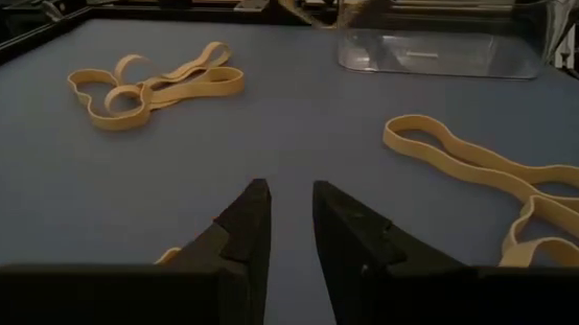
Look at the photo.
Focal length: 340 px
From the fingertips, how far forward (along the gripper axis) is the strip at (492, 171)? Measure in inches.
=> The along-axis distance from the fingertips to the strip at (492, 171) works out to 5.0 in.
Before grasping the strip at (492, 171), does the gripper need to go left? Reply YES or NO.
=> NO
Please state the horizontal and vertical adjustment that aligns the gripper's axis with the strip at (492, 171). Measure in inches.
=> The sideways and vertical offset from the gripper's axis to the strip at (492, 171) is 6.2 in right and 2.0 in down.
